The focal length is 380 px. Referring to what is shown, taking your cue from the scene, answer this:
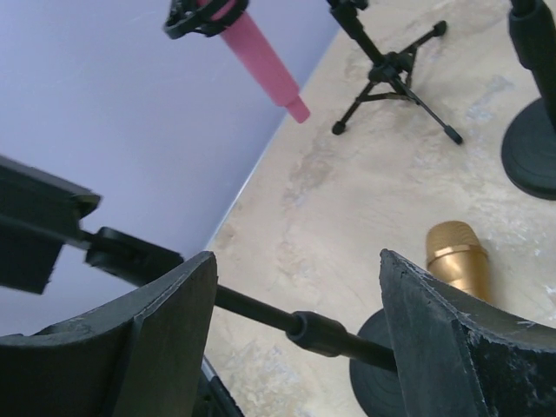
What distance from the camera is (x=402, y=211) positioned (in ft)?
1.321

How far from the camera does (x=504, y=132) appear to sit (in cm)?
35.8

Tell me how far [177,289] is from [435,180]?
1.147 ft

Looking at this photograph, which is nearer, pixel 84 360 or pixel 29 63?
pixel 84 360

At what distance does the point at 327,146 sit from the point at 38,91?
413 millimetres

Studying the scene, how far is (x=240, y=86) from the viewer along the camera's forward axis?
2.240ft

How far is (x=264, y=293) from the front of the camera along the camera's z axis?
0.502 meters

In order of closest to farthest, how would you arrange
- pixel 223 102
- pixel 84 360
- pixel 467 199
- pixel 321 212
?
1. pixel 84 360
2. pixel 467 199
3. pixel 321 212
4. pixel 223 102

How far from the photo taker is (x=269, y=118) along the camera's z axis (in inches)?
28.66

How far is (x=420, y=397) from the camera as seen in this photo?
0.322 feet

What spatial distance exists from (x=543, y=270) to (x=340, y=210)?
23.5 cm

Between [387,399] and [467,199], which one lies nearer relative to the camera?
[387,399]

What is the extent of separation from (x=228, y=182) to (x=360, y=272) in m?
0.385

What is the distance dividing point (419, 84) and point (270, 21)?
331 millimetres

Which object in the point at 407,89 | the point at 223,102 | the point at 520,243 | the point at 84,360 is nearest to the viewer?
the point at 84,360

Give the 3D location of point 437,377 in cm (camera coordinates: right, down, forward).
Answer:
(3.8, 4.0, 8.7)

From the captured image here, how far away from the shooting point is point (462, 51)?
0.446 metres

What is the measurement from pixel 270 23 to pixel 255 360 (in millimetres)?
561

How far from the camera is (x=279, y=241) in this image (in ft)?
1.737

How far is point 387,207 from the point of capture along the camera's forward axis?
0.421 m

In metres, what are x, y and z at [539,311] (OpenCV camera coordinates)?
(0.197, 0.078, 0.271)

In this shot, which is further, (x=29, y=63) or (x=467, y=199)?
(x=29, y=63)

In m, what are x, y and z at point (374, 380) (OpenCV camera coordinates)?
(0.085, 0.152, 0.324)
